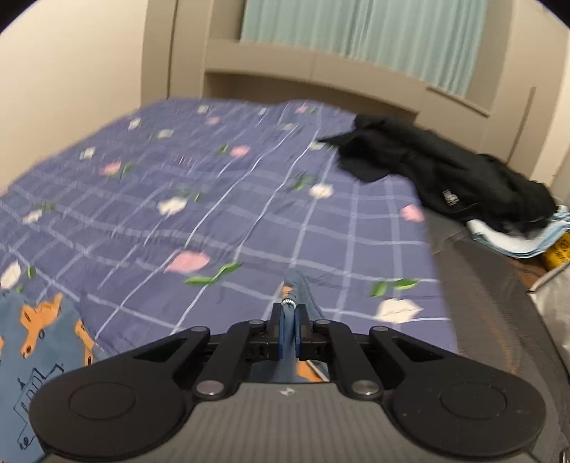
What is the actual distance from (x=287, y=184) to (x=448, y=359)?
438 millimetres

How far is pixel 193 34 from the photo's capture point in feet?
3.915

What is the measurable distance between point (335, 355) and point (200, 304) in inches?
7.98

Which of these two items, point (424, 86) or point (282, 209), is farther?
point (424, 86)

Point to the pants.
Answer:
(36, 338)

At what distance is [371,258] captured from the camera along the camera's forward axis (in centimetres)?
34.9

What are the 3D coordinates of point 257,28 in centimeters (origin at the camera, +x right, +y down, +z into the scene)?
(-23.5, -165.6, 147.7)

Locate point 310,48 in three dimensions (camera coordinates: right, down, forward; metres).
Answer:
(0.166, -1.466, 1.532)

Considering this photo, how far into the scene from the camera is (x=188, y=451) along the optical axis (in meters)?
0.035

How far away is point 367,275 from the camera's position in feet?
1.069

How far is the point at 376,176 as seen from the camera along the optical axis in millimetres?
558

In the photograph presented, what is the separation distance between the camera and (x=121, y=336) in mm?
201

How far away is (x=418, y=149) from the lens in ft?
2.149

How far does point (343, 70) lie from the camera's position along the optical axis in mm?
1258

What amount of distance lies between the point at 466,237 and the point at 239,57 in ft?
5.152

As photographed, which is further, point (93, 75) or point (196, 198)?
point (93, 75)

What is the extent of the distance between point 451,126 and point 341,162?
1.258m

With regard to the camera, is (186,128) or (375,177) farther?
(186,128)
